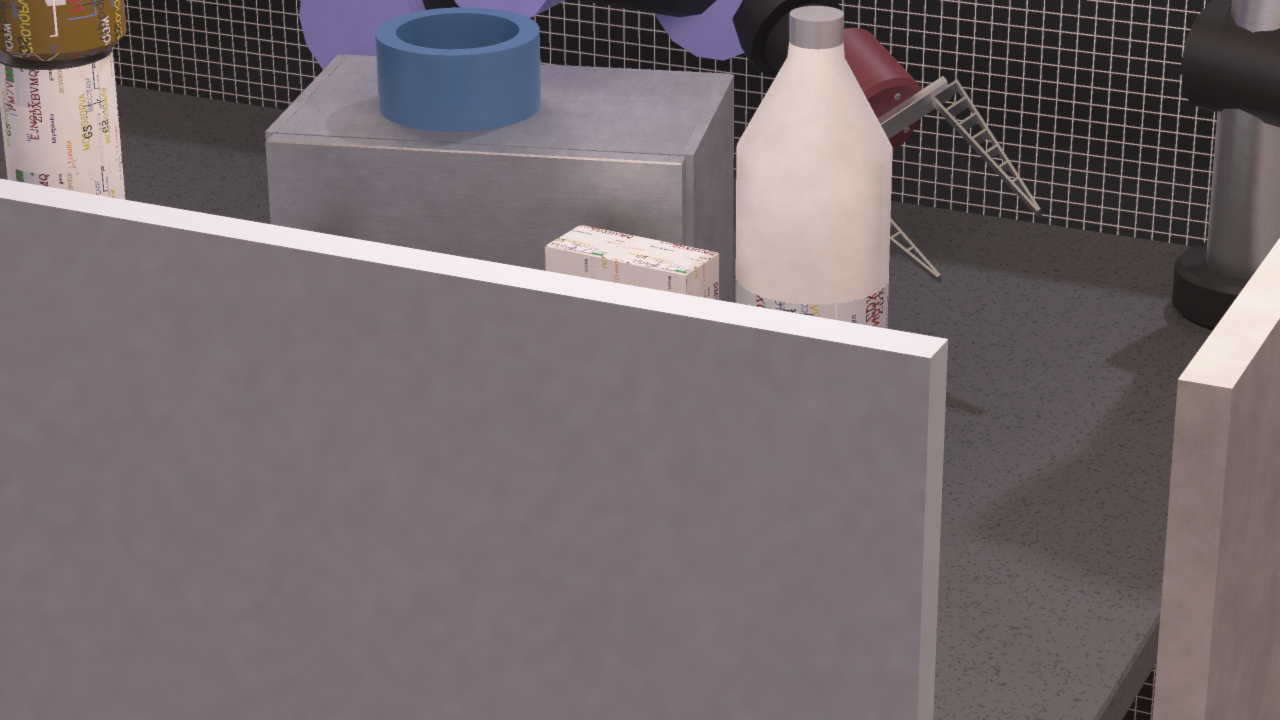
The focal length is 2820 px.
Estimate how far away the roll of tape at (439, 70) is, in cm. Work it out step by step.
Physical span ≈ 9.8 cm
Edge pixels: (377, 73), (539, 66)
Span in the image = sqrt((539 - 377)^2 + (73 - 66)^2) = 162 px
Depth = focal length * physical span / span in the image = 2820 * 9.8 / 162 = 170.6 cm
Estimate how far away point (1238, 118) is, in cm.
189.6
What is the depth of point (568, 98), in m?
1.761
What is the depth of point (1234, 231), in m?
1.926
